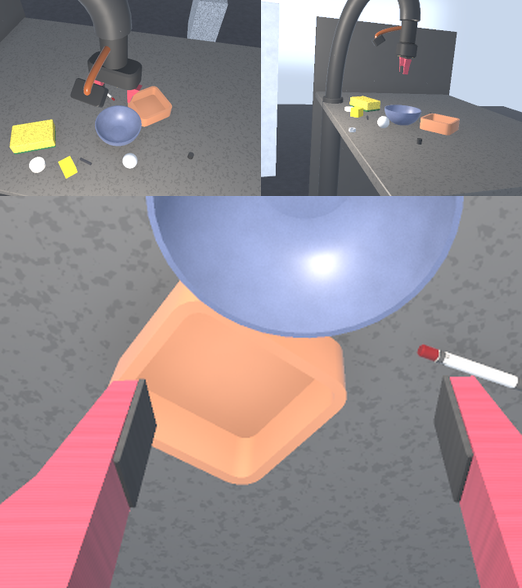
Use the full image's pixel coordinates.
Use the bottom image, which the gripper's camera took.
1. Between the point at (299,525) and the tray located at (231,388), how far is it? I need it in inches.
around 6.3 in
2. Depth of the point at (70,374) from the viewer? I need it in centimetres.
around 37.1 cm
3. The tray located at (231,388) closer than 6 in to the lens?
no
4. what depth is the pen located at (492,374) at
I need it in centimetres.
around 33.9 cm
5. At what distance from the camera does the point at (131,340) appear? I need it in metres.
around 0.349 m
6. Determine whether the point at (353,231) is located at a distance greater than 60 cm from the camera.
no
